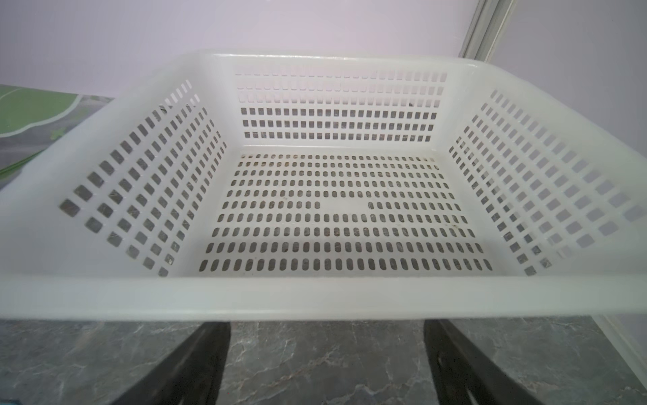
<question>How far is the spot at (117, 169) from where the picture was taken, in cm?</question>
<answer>Approximately 14.4 centimeters</answer>
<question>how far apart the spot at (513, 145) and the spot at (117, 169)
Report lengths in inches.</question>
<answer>Approximately 12.8 inches</answer>
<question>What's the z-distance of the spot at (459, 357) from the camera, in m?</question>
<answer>Approximately 0.071 meters</answer>
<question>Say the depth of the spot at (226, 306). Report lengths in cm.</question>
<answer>Approximately 7.8 centimeters</answer>
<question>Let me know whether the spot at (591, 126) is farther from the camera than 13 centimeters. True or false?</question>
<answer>True</answer>
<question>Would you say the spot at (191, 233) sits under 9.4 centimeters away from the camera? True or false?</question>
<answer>False</answer>
